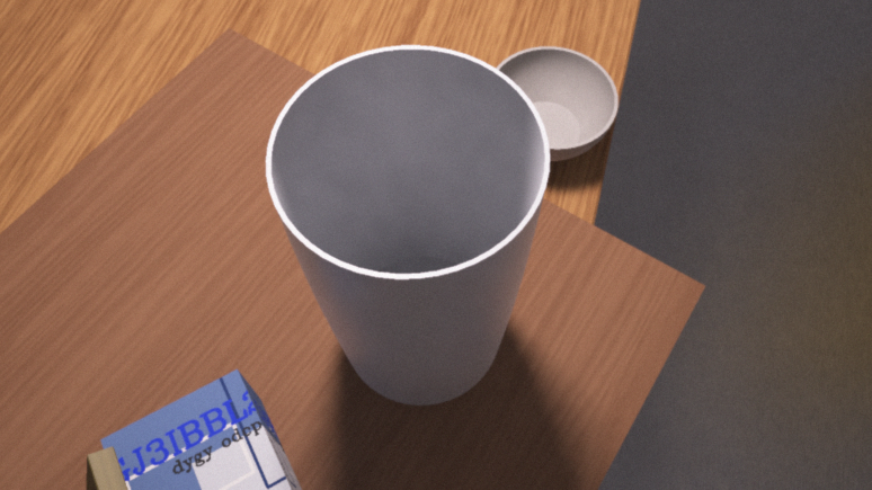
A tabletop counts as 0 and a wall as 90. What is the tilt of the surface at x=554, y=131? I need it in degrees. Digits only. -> 0
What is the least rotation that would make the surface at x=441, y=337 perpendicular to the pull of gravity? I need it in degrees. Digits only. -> 88
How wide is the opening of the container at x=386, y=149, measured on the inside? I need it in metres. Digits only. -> 0.111
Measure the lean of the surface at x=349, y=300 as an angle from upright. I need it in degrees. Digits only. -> 1
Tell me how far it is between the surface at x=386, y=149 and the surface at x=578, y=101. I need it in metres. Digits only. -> 0.214
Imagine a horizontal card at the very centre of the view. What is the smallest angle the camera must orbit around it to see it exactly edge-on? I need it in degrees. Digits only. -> 62
